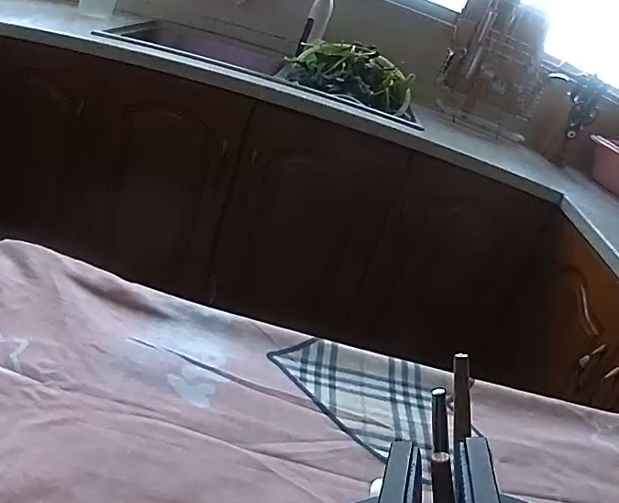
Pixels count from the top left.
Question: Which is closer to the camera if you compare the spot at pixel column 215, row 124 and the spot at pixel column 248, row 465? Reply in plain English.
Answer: Pretty sure it's the spot at pixel column 248, row 465.

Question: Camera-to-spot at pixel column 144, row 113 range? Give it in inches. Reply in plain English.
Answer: About 46.4 inches from the camera.

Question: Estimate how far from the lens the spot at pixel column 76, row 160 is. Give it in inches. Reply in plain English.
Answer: About 48.3 inches from the camera.

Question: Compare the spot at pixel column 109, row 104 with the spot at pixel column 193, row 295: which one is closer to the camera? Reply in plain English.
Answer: The spot at pixel column 109, row 104, by the look of it.

